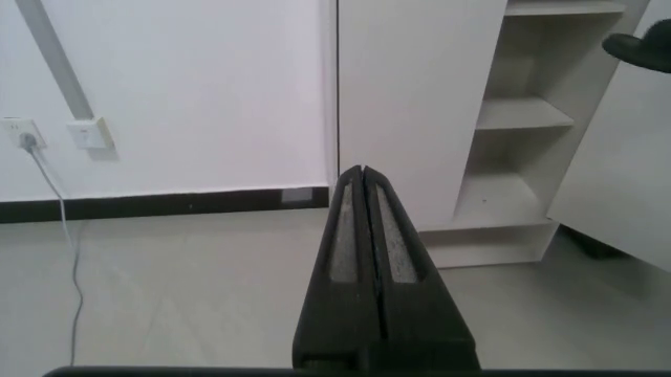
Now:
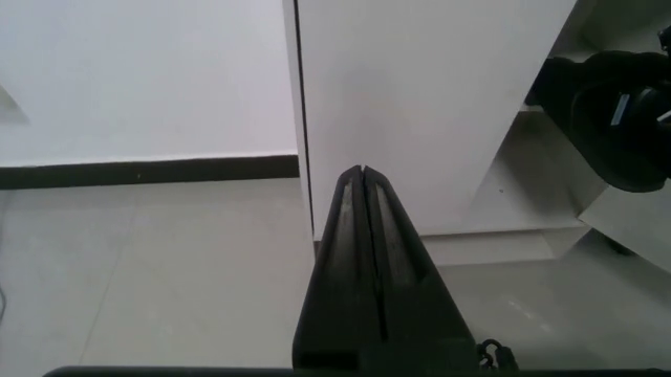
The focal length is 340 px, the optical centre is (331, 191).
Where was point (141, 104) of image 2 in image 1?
[207, 145]
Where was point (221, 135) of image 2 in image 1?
[264, 170]
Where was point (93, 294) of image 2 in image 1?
[158, 294]
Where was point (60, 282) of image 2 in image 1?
[130, 285]
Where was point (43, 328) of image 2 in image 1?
[117, 319]
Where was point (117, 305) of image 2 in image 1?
[178, 301]
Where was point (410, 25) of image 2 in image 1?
[406, 69]
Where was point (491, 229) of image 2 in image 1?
[478, 226]
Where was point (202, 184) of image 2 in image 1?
[244, 213]
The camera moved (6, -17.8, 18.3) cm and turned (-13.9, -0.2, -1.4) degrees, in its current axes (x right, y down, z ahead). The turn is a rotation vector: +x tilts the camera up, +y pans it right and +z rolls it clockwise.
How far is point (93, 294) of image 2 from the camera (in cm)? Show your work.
Same point in image 1: (158, 294)
Lens distortion: small
With the camera's turn undone = (158, 294) rotated by (13.9, 0.2, 1.4) degrees = (165, 204)
Shift in y = 204 - 294 = -90 px
Pixels from centre = 204 - 191 = 13 px
Depth = (focal length * move down - pixels from centre * move ahead) / shift = (340 * (-17.8) - 13 * 18.3) / (-90) = (-6052 - 237.9) / (-90) = -6289.9 / (-90) = 69.9 cm
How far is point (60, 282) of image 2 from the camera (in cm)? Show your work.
Same point in image 1: (130, 285)
Lens distortion: small
With the camera's turn undone = (130, 285) rotated by (13.9, 0.2, 1.4) degrees = (137, 195)
Shift in y = 195 - 282 = -87 px
Pixels from centre = 195 - 191 = 4 px
Depth = (focal length * move down - pixels from centre * move ahead) / shift = (340 * (-17.8) - 4 * 18.3) / (-87) = (-6052 - 73.2) / (-87) = -6125.2 / (-87) = 70.4 cm
